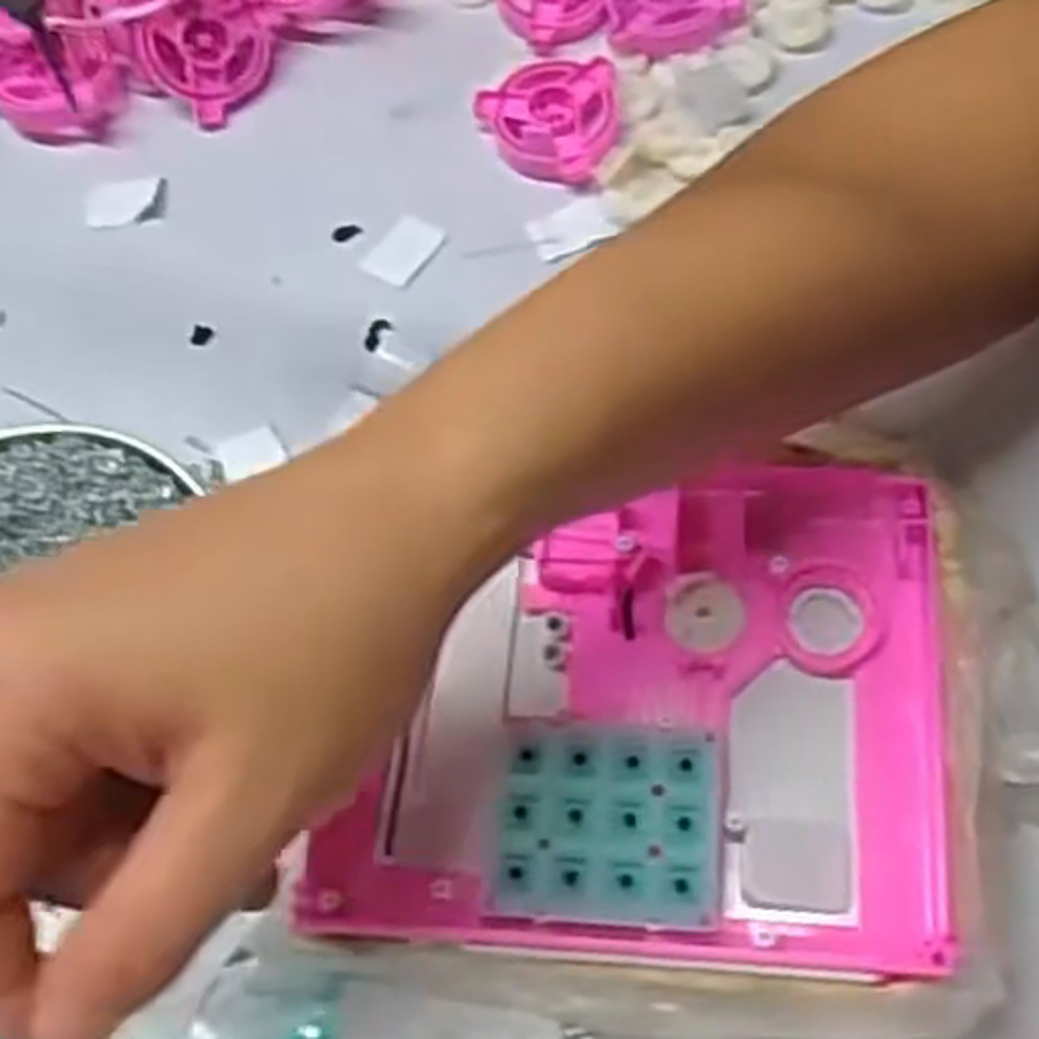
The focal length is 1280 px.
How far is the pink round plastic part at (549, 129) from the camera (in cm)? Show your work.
Edge pixels: (474, 114), (622, 114)
Actual span ~ 5.7 cm
Span in pixels = 622 - 474 = 148 px
Distance = focal length * actual span / span in pixels = 1280 * 5.7 / 148 = 49.3 cm
